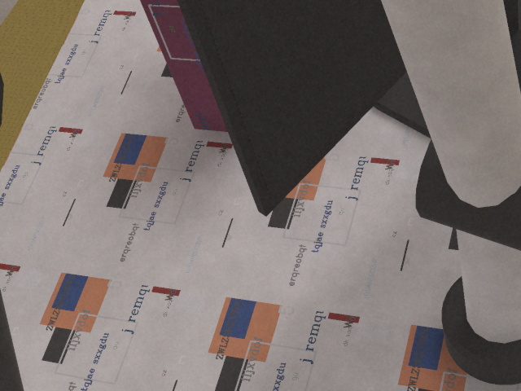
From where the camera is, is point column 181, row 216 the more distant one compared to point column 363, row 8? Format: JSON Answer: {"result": true}
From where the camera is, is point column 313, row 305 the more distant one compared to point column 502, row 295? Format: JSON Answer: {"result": true}
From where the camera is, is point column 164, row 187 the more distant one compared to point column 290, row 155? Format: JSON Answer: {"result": true}
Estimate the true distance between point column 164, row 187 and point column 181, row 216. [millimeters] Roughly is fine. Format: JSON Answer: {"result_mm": 38}
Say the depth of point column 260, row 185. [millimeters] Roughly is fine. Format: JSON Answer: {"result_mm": 746}
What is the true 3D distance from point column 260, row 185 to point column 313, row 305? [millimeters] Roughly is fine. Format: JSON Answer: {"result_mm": 148}
